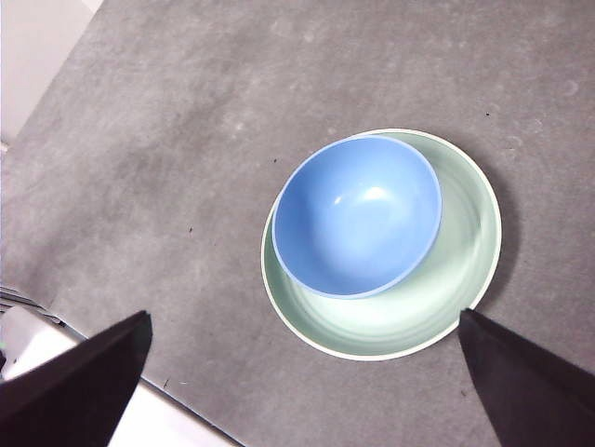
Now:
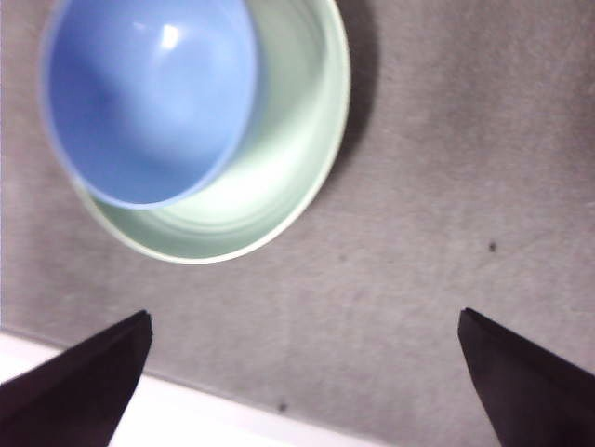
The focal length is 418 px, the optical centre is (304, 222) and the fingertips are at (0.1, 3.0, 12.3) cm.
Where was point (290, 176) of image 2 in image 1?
[432, 312]
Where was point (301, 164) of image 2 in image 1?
[443, 306]
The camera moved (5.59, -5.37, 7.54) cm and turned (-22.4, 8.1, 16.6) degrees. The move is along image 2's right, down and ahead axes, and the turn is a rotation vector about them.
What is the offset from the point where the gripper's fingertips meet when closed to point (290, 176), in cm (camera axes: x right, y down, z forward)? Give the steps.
Match in image 1: (432, 312)
Lens distortion: small
With the camera's turn undone = (432, 312) rotated by (22.4, -8.1, -16.6) degrees = (367, 117)
Parallax in x = 367 - 290 = 77 px
Pixels from centre = 367 - 304 = 63 px
Depth = (focal length * move right - pixels from centre * move ahead) / parallax = (418 * 5.59 - 63 * 7.54) / 77 = (2336.62 - 475.02) / 77 = 1861.6 / 77 = 24.2 cm
Right of the camera = (x - centre x) * depth / focal length = (290 - 304) * 24.2 / 418 = -0.8 cm
Down from the camera = (y - centre y) * depth / focal length = (176 - 222) * 24.2 / 418 = -2.7 cm
Offset = (right, down, depth) - fingertips = (-0.8, -2.7, 24.2) - (0.1, 3.0, 12.3) = (-0.9, -5.7, 11.9) cm
Between the fingers? no
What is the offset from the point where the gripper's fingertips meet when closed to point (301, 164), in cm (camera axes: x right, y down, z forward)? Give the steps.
Match in image 1: (443, 306)
Lens distortion: small
With the camera's turn undone = (443, 306) rotated by (22.4, -8.1, -16.6) degrees = (376, 108)
Parallax in x = 376 - 301 = 75 px
Pixels from centre = 376 - 304 = 72 px
Depth = (focal length * move right - pixels from centre * move ahead) / parallax = (418 * 5.59 - 72 * 7.54) / 75 = (2336.62 - 542.88) / 75 = 1793.74 / 75 = 23.9 cm
Right of the camera = (x - centre x) * depth / focal length = (301 - 304) * 23.9 / 418 = -0.2 cm
Down from the camera = (y - centre y) * depth / focal length = (164 - 222) * 23.9 / 418 = -3.3 cm
Offset = (right, down, depth) - fingertips = (-0.2, -3.3, 23.9) - (0.1, 3.0, 12.3) = (-0.3, -6.3, 11.6) cm
Between the fingers? no
